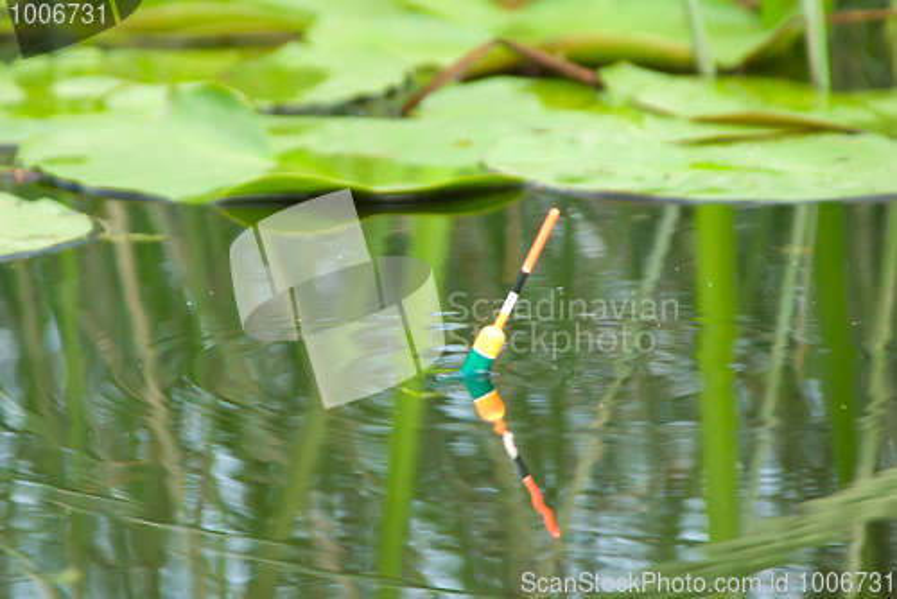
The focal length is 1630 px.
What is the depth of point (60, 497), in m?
0.557
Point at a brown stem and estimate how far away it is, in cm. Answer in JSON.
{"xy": [513, 47], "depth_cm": 114.1}
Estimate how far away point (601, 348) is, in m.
0.686
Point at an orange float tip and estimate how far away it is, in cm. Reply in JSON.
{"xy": [540, 241], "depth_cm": 67.0}
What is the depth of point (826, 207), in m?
0.880
